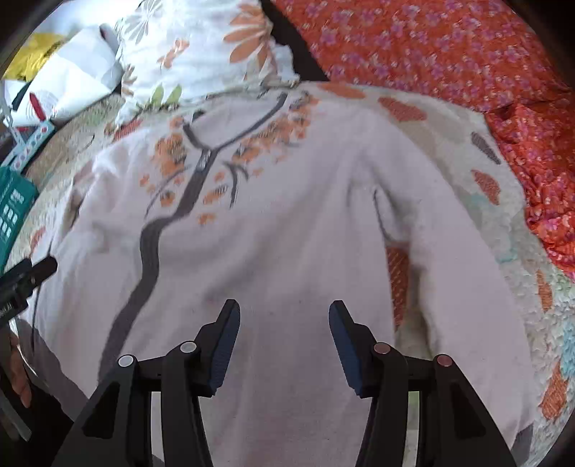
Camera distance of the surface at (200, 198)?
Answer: approx. 7.9 inches
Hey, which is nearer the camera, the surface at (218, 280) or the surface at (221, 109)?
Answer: the surface at (218, 280)
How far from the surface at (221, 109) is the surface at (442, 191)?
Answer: approx. 11.9 inches
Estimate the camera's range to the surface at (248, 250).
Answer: approx. 6.3 inches
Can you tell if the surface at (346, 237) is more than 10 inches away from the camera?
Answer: no
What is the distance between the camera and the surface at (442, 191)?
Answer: approx. 7.0 inches
